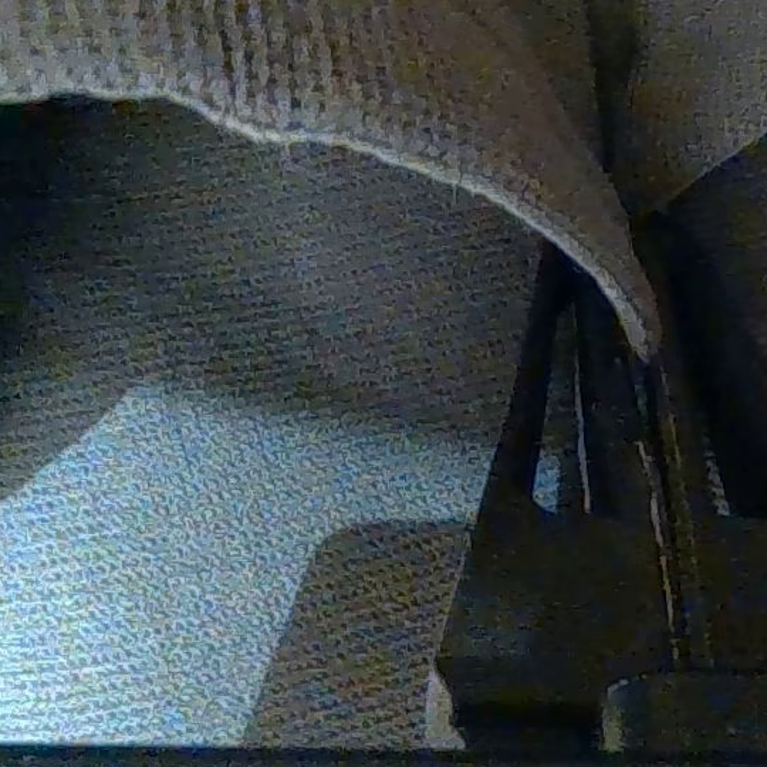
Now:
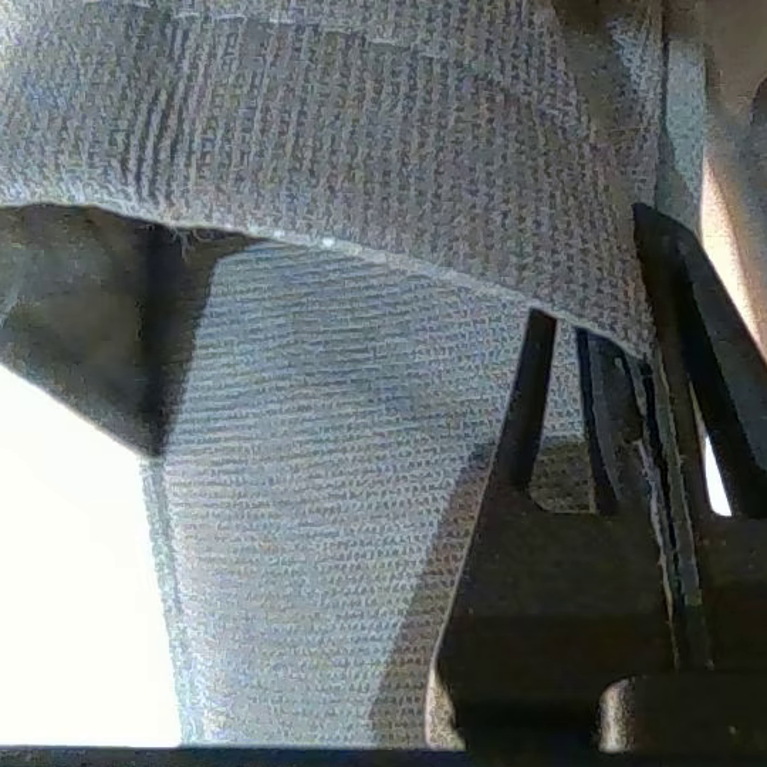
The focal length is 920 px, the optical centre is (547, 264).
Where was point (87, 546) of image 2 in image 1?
out of view
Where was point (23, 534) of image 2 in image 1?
out of view
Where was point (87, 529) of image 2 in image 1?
out of view
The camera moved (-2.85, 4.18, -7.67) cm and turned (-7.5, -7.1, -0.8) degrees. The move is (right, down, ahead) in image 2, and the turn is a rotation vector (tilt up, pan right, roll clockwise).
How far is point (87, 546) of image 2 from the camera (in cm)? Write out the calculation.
Match in image 1: out of view, so can't triangulate
Estimated depth ≈ 28.9 cm
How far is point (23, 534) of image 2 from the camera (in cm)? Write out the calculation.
Match in image 1: out of view, so can't triangulate
Estimated depth ≈ 29.0 cm
